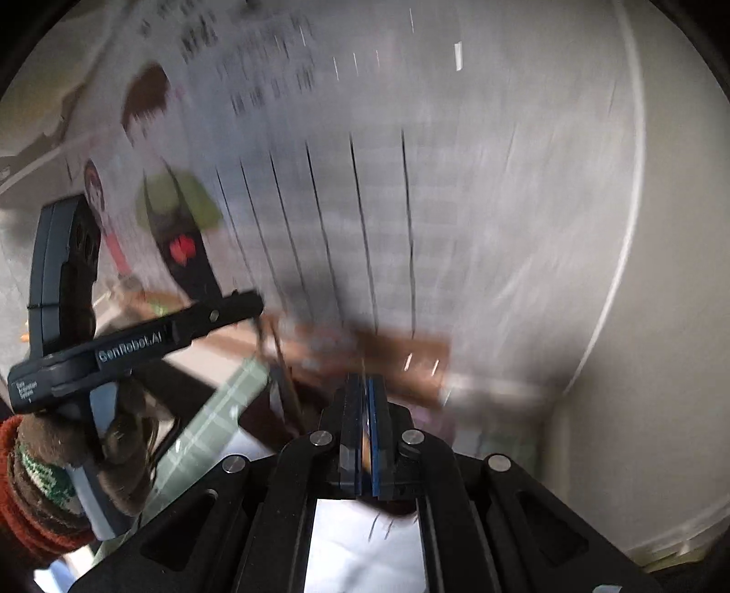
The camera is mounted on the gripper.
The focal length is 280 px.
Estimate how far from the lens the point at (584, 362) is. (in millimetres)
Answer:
Roughly 216 mm from the viewpoint.
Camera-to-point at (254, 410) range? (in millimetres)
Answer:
The camera is 255 mm from the point at (254, 410).
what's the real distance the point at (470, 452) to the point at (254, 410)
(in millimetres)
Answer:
It's about 243 mm.
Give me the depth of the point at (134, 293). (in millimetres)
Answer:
It's 586 mm away.
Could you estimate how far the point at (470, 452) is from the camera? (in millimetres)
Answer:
Maybe 278 mm.
